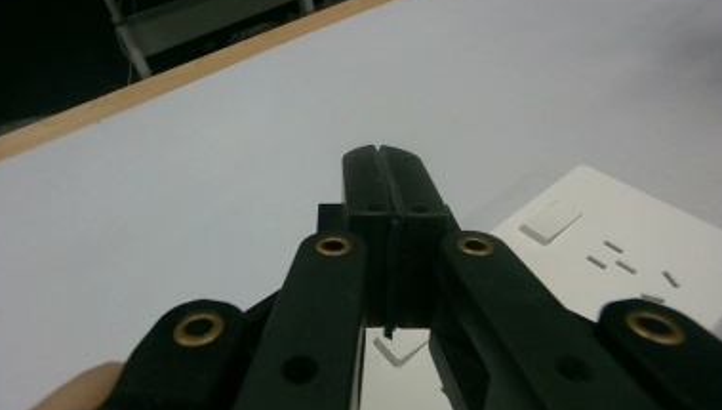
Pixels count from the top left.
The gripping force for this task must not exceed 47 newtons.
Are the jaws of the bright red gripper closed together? The gripper is black; its jaws appear closed.
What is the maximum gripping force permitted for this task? 47 newtons.
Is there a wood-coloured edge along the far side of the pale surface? Yes, there is.
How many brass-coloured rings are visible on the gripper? Four.
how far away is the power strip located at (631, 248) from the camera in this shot 18.6 cm
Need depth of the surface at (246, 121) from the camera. 34.7 cm
